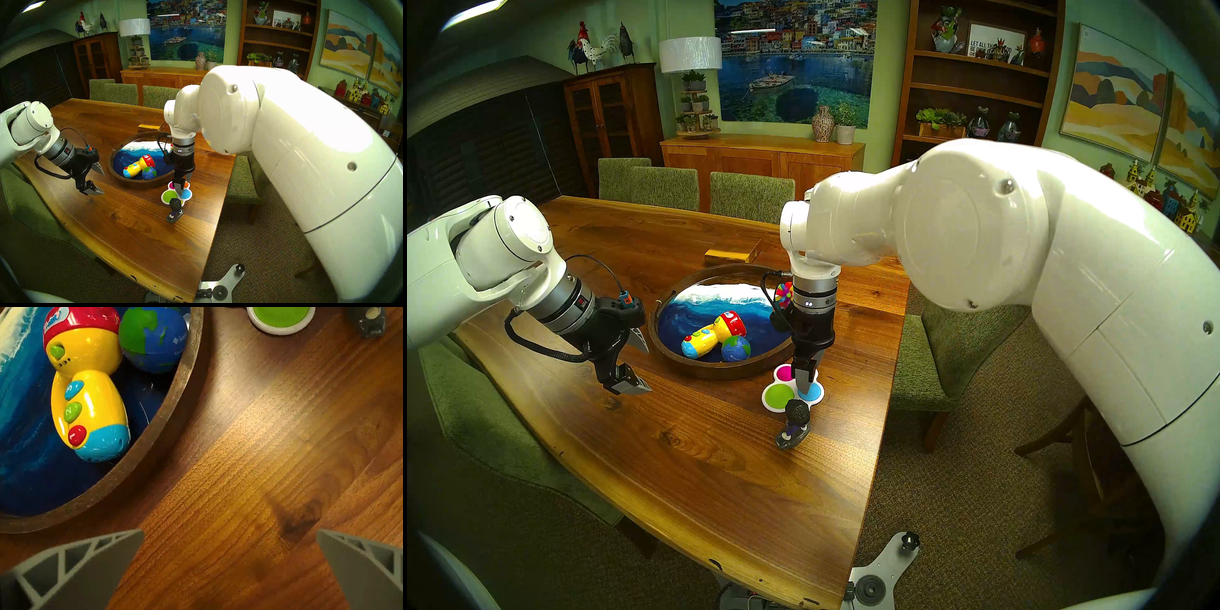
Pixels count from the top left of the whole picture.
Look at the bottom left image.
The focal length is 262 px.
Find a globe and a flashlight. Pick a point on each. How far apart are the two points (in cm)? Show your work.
Globe: at (153, 335), depth ≈ 20.9 cm
Flashlight: at (86, 380), depth ≈ 22.0 cm
Offset in the image plane ≈ 7.1 cm
Depth offset = 22.0 − 20.9 = 1.1 cm
Total distance = √(offset in the image plane² + depth offset²) = √(7.1² + 1.1²) = 7.2 cm
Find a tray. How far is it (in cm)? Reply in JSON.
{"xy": [183, 404], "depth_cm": 24.1}
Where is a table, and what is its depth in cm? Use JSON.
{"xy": [296, 455], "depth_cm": 25.5}
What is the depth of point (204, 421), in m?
0.270
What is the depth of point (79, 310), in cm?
20.4
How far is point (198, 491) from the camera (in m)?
0.262
